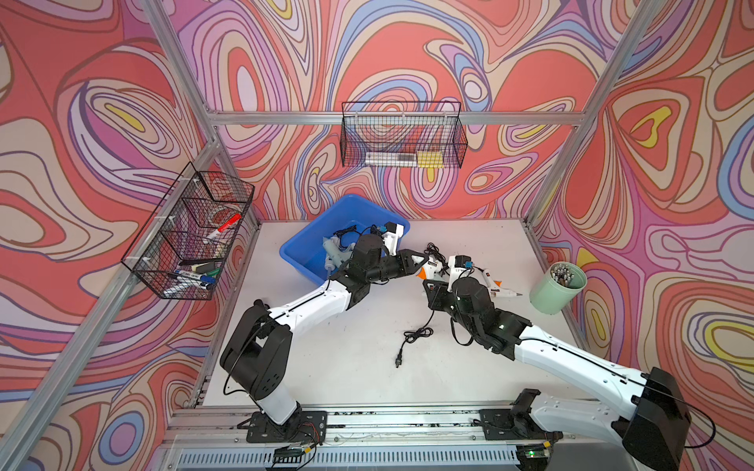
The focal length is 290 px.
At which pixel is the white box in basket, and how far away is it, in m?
(398, 159), 0.848 m
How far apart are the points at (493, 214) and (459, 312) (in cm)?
78.9
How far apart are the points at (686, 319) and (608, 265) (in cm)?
23.2
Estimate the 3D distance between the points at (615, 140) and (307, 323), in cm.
96.4
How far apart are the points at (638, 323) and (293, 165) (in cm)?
115.2
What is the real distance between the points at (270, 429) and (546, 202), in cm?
121.1
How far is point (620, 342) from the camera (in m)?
0.80
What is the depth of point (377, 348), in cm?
89.6
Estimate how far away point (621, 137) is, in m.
0.80
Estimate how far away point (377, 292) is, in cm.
101.0
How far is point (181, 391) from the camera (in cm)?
80.7
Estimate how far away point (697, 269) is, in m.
0.60
